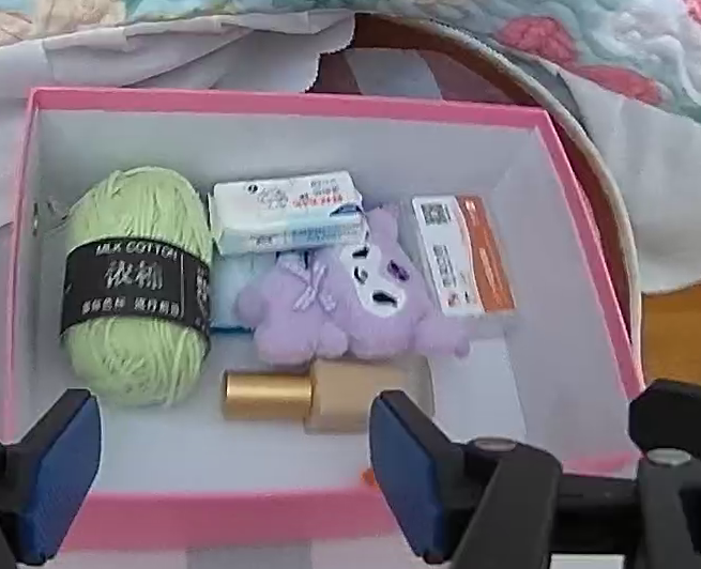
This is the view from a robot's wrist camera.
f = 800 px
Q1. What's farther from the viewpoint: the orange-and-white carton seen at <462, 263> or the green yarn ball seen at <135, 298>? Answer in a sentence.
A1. Measured from the camera, the farther of the orange-and-white carton seen at <462, 263> and the green yarn ball seen at <135, 298> is the orange-and-white carton.

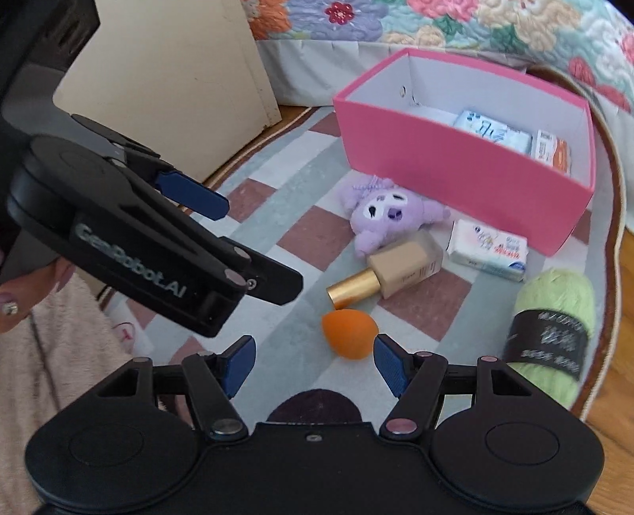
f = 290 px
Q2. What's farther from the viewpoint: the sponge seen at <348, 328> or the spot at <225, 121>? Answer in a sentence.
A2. Measured from the camera, the farther of the sponge seen at <348, 328> and the spot at <225, 121> is the spot at <225, 121>.

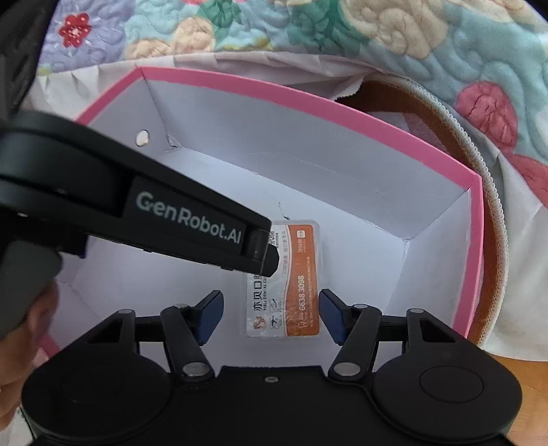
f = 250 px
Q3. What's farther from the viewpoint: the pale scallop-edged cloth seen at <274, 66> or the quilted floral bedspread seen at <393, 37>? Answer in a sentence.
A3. Measured from the camera, the farther of the pale scallop-edged cloth seen at <274, 66> and the quilted floral bedspread seen at <393, 37> is the pale scallop-edged cloth.

